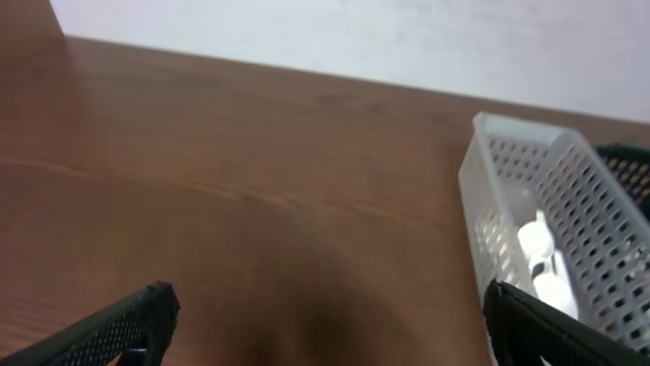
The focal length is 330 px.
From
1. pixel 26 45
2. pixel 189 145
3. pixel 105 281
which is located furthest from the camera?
pixel 26 45

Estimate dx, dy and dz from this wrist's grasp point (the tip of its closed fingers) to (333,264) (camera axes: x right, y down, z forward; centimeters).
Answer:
(0.7, 4.6, 23.1)

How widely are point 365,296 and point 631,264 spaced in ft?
0.771

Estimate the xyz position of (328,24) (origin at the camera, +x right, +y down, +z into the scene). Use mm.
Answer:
(1, -284, 588)

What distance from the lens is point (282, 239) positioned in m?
0.340

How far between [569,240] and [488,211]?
122 mm

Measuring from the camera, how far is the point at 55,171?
0.369m

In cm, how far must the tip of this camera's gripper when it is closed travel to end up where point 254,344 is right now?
20.2

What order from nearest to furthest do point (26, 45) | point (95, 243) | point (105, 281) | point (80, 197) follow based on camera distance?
point (105, 281)
point (95, 243)
point (80, 197)
point (26, 45)

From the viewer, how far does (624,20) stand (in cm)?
53.8

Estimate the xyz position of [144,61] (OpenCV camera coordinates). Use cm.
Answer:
(-32.8, -21.9, 58.6)

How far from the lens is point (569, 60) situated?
0.587 meters

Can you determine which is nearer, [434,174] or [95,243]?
[95,243]

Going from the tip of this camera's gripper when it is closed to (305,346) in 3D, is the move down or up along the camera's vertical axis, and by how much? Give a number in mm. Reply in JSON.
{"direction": "down", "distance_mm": 98}

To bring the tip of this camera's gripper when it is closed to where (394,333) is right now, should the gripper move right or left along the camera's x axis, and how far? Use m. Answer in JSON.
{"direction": "right", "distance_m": 0.058}

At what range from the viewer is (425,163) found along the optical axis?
46.5 cm

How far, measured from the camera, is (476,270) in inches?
13.13

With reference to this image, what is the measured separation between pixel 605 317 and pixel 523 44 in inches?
18.52

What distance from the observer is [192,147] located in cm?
42.7

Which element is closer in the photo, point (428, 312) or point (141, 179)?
point (428, 312)

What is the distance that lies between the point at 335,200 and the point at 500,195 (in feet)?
0.569

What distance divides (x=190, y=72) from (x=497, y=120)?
494 millimetres

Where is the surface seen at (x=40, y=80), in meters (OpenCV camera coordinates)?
(-0.442, -0.158, 0.502)

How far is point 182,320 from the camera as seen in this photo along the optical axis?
0.269m

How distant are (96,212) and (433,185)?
15.26 inches

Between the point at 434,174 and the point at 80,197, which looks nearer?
the point at 80,197

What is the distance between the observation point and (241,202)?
1.210 ft
